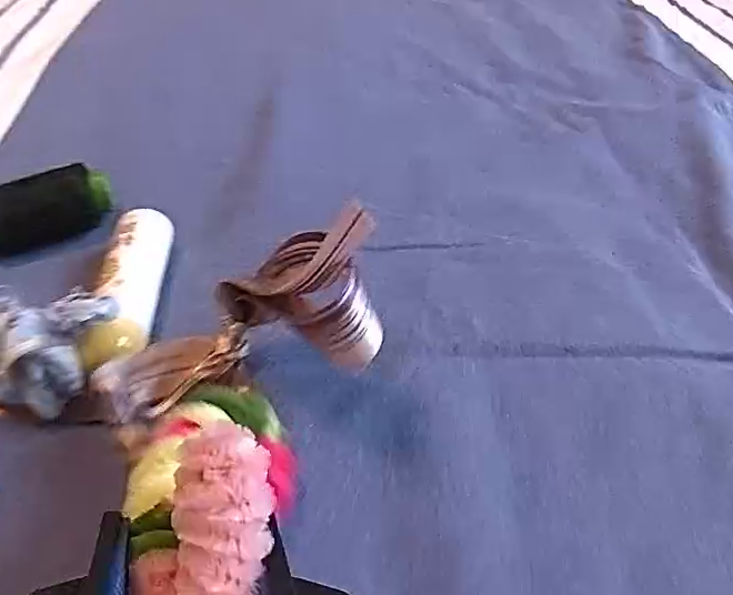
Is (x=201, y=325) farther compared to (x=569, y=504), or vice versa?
(x=201, y=325)

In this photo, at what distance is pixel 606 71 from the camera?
0.384m

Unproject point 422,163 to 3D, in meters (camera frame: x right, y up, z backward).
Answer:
(0.025, 0.056, -0.286)

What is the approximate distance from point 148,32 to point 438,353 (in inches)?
13.14

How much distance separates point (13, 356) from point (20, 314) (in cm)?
1.4

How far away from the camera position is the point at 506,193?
10.73 inches

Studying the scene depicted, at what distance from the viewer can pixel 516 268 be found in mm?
236

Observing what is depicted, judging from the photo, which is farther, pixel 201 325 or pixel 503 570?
pixel 201 325

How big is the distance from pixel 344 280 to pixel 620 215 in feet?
0.507

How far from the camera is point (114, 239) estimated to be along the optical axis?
0.219 m

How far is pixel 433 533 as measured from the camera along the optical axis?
155 mm

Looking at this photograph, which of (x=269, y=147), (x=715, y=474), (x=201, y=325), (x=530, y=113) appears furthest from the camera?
(x=530, y=113)

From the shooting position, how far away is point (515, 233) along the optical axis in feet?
0.828

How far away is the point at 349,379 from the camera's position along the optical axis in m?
0.192

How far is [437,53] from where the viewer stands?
15.10 inches

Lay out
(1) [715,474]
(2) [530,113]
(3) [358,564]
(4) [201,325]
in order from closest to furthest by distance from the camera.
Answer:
(3) [358,564] → (1) [715,474] → (4) [201,325] → (2) [530,113]

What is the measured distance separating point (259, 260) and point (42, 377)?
8.7cm

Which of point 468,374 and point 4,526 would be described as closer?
point 4,526

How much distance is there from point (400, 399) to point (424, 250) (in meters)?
0.070

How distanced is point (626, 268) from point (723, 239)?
2.48 inches

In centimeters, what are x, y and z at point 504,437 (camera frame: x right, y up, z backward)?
(3.8, -3.6, -17.9)

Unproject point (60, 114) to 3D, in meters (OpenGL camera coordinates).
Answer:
(-0.158, 0.102, -0.332)

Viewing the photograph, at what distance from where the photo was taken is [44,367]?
0.172 meters
